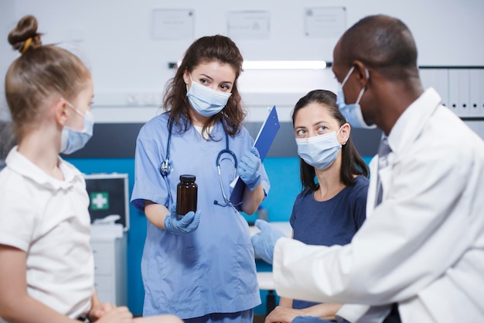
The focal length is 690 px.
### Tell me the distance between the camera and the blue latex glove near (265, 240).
Approximately 1.75 meters

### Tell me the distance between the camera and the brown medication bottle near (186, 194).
Approximately 1.88 meters

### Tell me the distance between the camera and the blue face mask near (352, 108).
Approximately 1.63 meters

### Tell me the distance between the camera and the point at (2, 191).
Approximately 1.48 meters

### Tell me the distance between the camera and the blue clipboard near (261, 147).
Approximately 2.06 meters

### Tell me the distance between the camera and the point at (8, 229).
Approximately 1.44 meters

